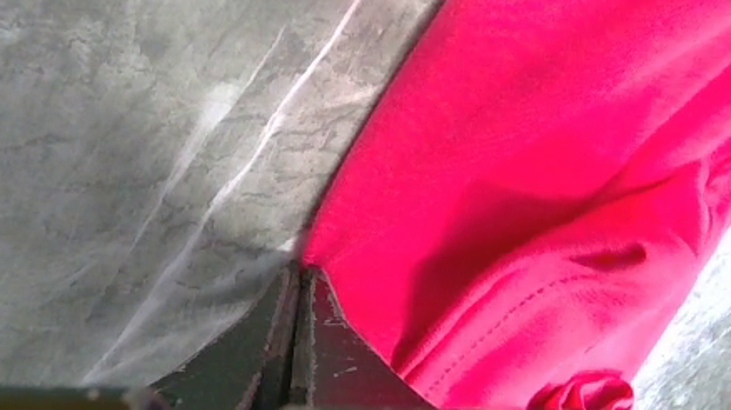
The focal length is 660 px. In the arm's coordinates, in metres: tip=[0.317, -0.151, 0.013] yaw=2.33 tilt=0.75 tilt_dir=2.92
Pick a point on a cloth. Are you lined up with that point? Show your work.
Cloth: pixel (643, 54)
Going straight down, the gripper lands at: (291, 272)
Gap right in the image ≈ 0.092 m
Gap up in the image ≈ 0.043 m
Image right, in the arm's axes = (cos(yaw), sin(yaw)) = (cos(2.33), sin(2.33)) = (-0.688, 0.725)
Image up, in the arm's axes = (-sin(yaw), cos(yaw)) = (-0.725, -0.688)
Move = gap right * image right + gap up * image up = 0.092 * (-0.688, 0.725) + 0.043 * (-0.725, -0.688) = (-0.094, 0.037) m
Goal = tip + move = (0.317, -0.151) + (-0.094, 0.037) = (0.223, -0.114) m
Distance to move = sqrt((-0.094)^2 + 0.037^2) = 0.101 m
Lined up (within 0.02 m)? 0.101 >= 0.02, so no
